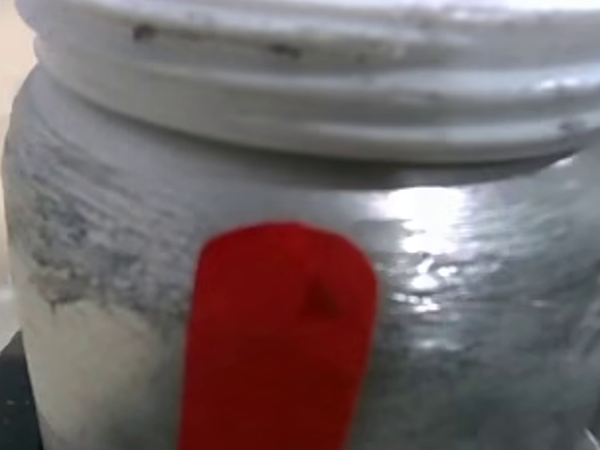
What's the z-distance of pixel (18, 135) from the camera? 5.8 cm
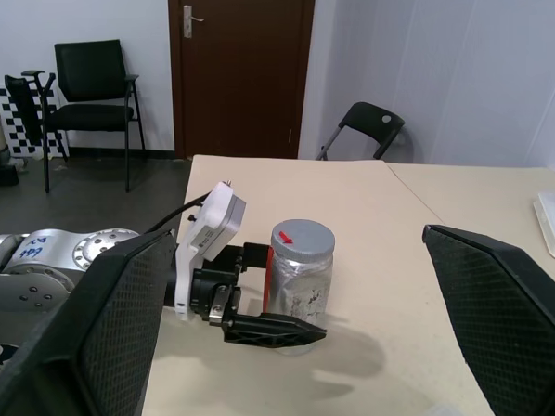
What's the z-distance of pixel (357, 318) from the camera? 36.6 cm
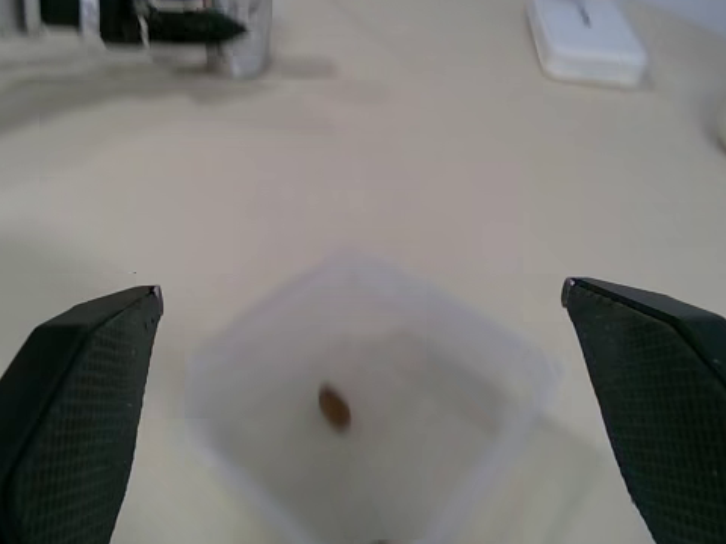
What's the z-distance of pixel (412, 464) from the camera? 23.4 cm
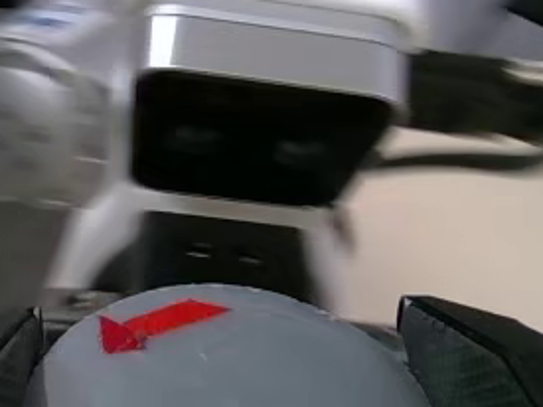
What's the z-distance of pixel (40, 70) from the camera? 23.1 cm
